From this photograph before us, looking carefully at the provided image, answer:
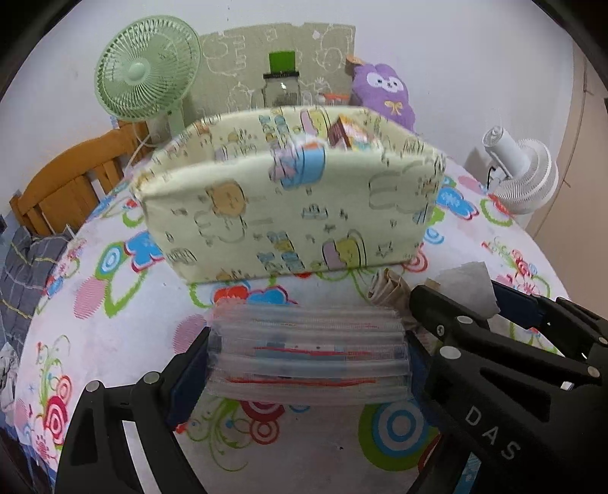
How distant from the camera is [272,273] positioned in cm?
17.2

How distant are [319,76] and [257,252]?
0.543 meters

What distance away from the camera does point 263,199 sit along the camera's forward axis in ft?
0.396

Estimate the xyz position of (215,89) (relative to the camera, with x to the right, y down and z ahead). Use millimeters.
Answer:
(-227, -440, 426)

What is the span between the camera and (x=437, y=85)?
1.431 feet

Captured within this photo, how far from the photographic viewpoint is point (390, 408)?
11.4cm

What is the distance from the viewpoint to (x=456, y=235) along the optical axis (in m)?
0.214

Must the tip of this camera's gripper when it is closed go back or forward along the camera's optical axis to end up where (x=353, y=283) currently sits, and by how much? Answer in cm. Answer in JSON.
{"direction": "forward", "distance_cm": 4.6}

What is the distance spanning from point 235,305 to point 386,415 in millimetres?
107

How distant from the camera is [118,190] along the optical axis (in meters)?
0.331

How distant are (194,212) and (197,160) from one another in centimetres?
11.1

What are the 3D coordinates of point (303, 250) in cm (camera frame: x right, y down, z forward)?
(-0.2, -1.0, 15.7)

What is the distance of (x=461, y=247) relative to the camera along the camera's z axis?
202mm

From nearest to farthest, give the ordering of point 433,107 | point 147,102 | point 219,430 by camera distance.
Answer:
point 219,430, point 147,102, point 433,107

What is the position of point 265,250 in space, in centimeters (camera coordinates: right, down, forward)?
(-2.7, -1.0, 15.2)

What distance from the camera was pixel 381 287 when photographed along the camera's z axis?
0.408 feet

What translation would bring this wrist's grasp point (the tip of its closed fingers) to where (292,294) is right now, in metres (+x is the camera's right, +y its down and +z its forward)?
(-0.010, -0.014, 0.041)

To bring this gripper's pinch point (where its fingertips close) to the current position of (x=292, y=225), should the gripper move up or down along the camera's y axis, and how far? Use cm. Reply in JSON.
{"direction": "up", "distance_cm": 5.9}

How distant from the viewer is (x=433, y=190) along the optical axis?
131mm

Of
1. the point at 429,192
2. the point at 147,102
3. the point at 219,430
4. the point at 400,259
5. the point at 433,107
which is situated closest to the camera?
the point at 219,430

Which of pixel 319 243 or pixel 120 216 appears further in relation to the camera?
pixel 120 216

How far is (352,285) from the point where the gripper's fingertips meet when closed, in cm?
6.0

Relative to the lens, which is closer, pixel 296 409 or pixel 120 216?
pixel 296 409

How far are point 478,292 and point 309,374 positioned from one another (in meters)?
0.106

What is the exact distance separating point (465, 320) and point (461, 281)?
1.91 inches

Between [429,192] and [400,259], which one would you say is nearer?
[429,192]

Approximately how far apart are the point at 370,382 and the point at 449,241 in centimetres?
18.4
